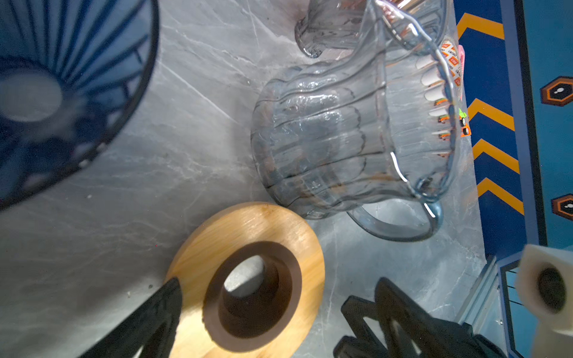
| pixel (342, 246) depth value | 19.7 centimeters |
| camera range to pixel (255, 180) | 15.0 centimeters |
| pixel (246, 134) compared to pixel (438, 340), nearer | pixel (438, 340) |
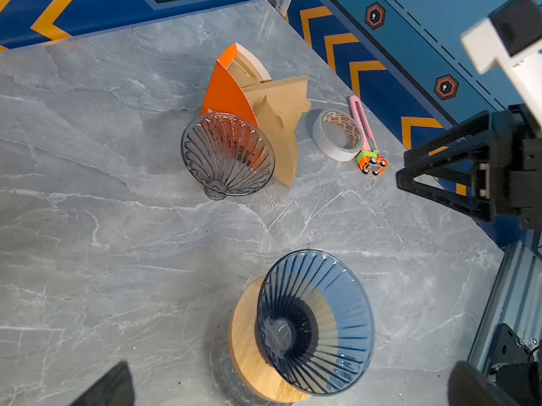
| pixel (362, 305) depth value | 26.3 centimeters |
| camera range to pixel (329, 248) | 47.1 centimeters |
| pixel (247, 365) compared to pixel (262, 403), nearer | pixel (247, 365) |
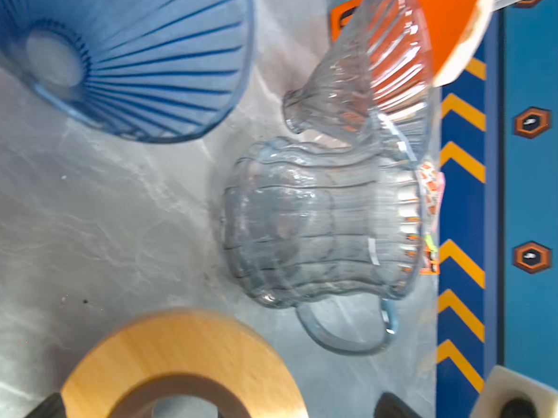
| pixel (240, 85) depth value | 11.4 centimeters |
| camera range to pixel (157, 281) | 16.6 centimeters |
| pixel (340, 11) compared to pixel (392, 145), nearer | pixel (392, 145) |
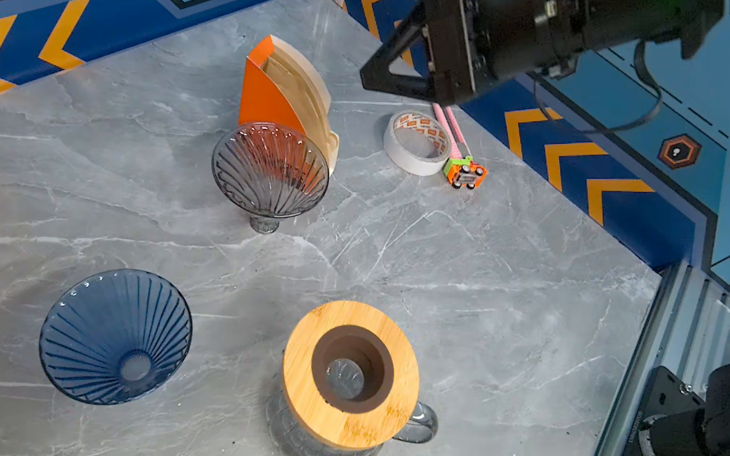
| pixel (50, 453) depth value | 28.4 centimeters |
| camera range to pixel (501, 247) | 55.2 centimeters |
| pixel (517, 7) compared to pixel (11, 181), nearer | pixel (517, 7) |
